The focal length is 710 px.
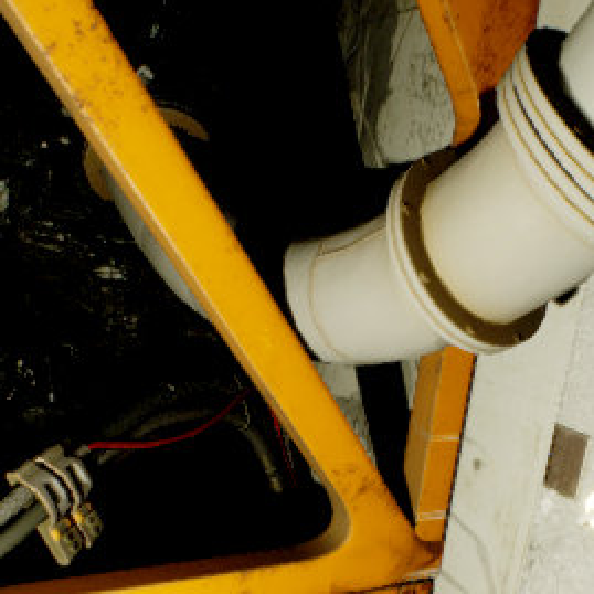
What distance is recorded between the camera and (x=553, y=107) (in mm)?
1622

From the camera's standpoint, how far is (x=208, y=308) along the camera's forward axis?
8.06 ft

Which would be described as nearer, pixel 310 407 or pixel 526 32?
pixel 310 407

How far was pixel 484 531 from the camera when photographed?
278cm

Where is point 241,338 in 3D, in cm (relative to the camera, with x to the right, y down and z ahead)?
(-18, 16, 244)

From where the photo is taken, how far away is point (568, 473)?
1.90 metres

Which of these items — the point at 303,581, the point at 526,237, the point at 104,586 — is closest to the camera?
the point at 526,237

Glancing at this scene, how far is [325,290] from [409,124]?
141 centimetres

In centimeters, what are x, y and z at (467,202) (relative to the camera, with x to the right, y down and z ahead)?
(45, -23, 191)

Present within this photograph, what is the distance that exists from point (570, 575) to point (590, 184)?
1.07 m

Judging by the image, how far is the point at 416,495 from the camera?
293 centimetres

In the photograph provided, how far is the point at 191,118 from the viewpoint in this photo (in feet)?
12.5

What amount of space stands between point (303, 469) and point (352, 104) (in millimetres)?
2053

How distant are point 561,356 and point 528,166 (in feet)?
3.51

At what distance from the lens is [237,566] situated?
260 centimetres

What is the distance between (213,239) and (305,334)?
459 mm

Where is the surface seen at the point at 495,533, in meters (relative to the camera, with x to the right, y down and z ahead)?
(0.82, 0.97, 2.72)

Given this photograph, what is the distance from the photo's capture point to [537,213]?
5.78 ft

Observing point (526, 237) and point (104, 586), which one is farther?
point (104, 586)

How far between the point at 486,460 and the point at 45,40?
2059 mm

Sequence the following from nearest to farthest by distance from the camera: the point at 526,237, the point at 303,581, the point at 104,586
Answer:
the point at 526,237 < the point at 104,586 < the point at 303,581

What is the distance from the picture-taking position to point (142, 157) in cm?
224
